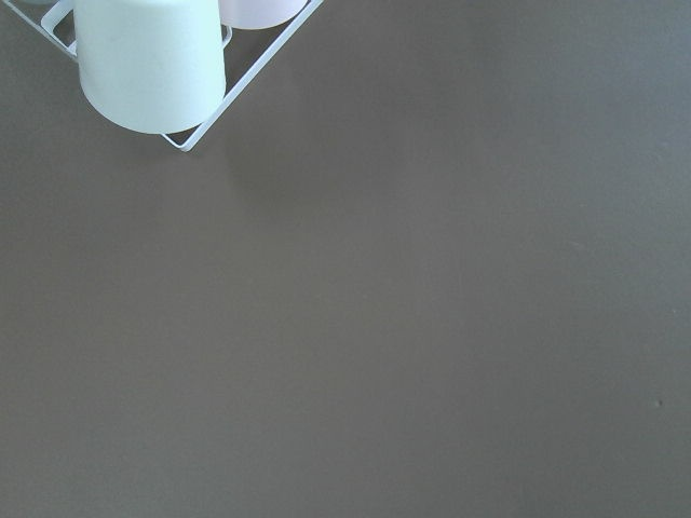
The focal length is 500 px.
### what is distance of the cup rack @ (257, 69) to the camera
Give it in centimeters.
31.9 cm.

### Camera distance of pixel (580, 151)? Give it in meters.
0.341 m.

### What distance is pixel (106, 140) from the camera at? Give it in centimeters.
31.3 cm.

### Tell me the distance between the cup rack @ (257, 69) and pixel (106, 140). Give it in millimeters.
104 mm.

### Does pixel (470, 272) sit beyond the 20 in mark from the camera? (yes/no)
No.

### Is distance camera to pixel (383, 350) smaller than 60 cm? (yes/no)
Yes.

